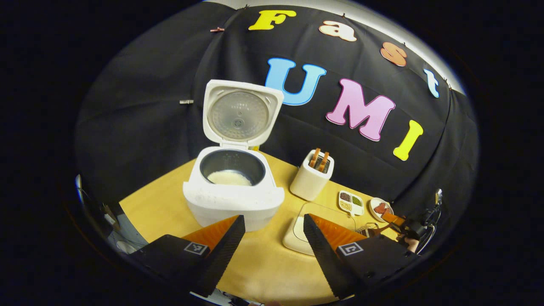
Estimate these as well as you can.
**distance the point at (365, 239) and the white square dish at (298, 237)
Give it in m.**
Approximately 0.351 m

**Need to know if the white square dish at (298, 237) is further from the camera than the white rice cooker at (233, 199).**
Yes

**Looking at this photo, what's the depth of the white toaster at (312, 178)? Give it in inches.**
Approximately 18.9 in

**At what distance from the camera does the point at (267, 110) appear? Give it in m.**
Approximately 0.405 m

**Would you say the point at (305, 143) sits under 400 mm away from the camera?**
No

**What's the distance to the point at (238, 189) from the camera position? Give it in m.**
Approximately 0.268 m

